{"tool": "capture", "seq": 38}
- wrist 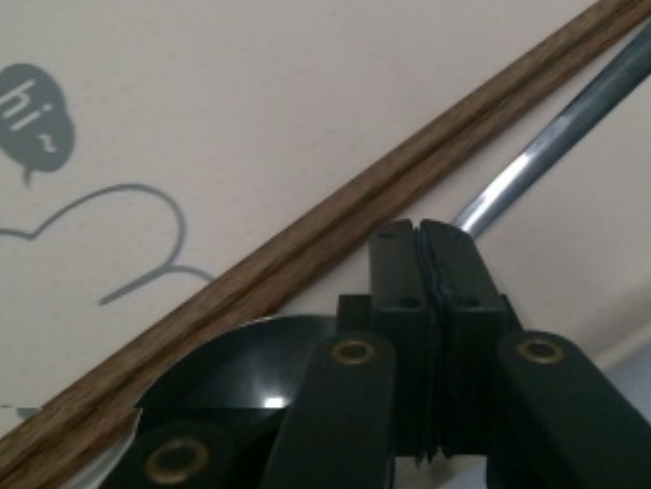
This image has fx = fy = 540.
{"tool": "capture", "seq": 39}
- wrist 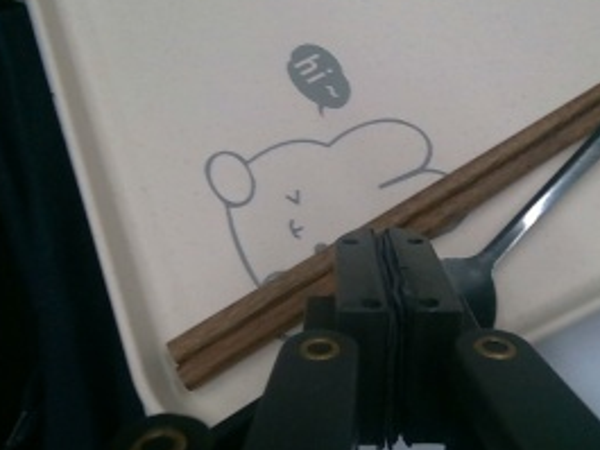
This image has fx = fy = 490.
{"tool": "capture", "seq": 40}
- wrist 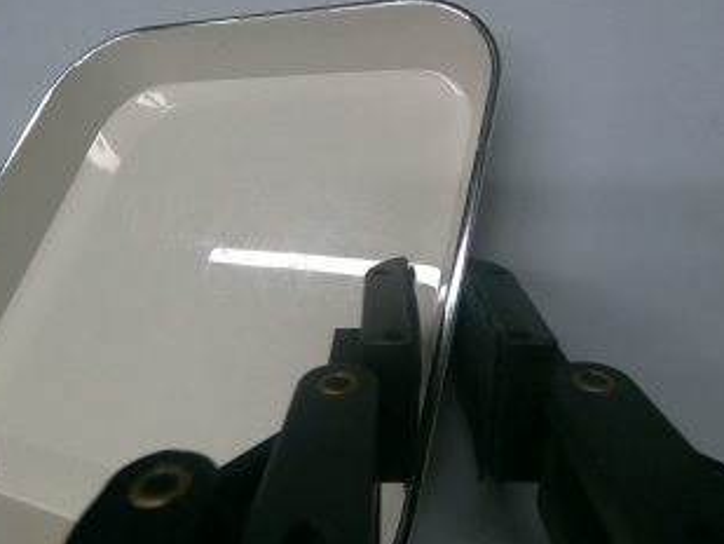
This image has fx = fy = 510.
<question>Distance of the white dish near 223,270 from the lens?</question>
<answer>Relative to the camera, the white dish near 223,270 sits at a depth of 5.2 inches.</answer>
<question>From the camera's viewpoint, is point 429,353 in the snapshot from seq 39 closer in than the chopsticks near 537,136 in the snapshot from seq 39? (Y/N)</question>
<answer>Y</answer>
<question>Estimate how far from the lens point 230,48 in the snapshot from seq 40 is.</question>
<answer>Looking through the camera, point 230,48 in the snapshot from seq 40 is about 6.4 inches away.</answer>
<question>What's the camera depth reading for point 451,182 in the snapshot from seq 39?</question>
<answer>Point 451,182 in the snapshot from seq 39 sits 6.0 inches from the camera.</answer>
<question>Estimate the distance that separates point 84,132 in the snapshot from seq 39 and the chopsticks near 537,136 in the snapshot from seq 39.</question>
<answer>From point 84,132 in the snapshot from seq 39 to the chopsticks near 537,136 in the snapshot from seq 39 it is 5.8 inches.</answer>
